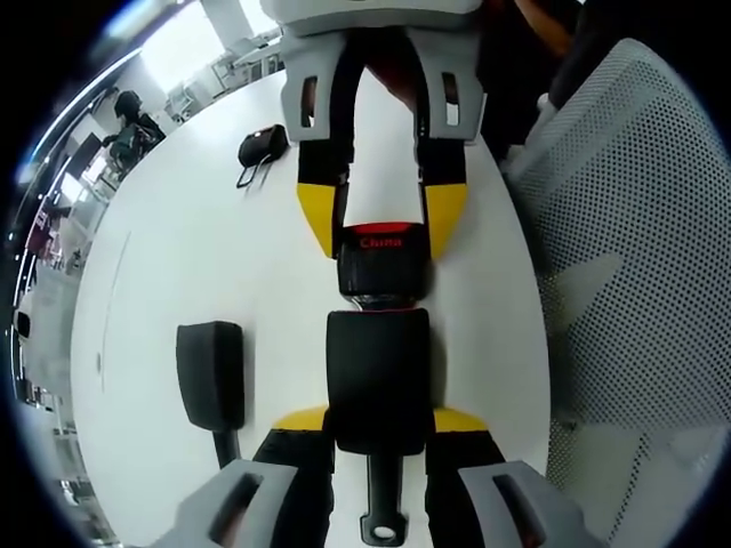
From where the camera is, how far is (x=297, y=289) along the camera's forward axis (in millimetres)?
159

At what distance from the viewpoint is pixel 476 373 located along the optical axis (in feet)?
0.419

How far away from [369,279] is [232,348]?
0.334 ft

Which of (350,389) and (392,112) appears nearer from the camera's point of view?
(350,389)

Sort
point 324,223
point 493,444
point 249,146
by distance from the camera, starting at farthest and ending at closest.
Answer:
point 249,146
point 324,223
point 493,444

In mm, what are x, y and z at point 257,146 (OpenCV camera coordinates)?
(-123, -148, 195)

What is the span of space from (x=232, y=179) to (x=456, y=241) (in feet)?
0.787

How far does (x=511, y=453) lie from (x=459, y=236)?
0.148 m

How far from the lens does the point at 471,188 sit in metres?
0.167

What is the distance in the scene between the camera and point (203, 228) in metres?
0.197

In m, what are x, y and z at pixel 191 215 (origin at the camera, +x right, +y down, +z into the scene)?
(-0.216, -0.087, 0.210)

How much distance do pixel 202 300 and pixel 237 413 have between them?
10.2cm

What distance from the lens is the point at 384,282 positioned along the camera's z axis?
0.134m

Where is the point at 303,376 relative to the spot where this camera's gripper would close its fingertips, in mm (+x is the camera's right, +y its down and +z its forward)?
(-50, -4, 25)

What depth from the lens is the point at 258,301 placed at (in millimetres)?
161

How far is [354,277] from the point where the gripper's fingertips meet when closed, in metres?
0.070

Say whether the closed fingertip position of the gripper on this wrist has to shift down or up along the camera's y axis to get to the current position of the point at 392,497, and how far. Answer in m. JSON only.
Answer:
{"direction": "down", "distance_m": 0.055}

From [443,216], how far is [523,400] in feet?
0.391

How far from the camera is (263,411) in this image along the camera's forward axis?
5.35 inches

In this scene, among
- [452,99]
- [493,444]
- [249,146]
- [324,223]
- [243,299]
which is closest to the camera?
[493,444]

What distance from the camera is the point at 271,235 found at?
0.583 feet

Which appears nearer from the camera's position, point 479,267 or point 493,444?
point 493,444

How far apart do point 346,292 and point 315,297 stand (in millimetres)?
29

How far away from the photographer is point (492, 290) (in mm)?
141

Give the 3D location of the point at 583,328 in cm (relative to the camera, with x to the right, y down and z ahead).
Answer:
(13.7, 2.5, 11.6)

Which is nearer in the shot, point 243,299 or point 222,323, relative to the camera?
point 222,323

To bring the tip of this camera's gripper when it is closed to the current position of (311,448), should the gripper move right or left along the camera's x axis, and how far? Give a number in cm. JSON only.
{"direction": "left", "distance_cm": 2.6}
